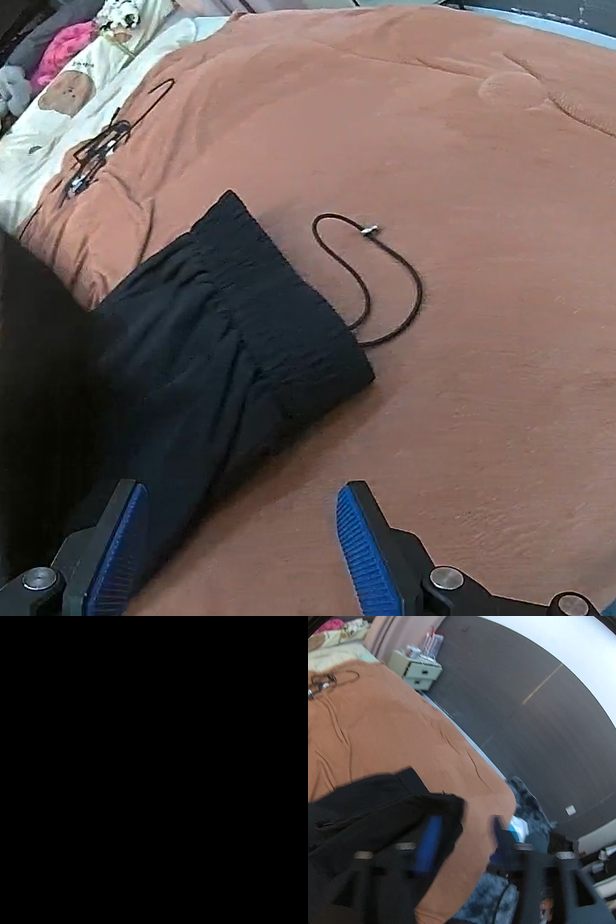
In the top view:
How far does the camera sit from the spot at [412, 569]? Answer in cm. 7.7 cm
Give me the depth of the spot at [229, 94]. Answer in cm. 58.9 cm
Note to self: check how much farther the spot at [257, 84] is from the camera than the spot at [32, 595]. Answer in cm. 51.8 cm
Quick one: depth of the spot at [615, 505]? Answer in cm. 16.1 cm
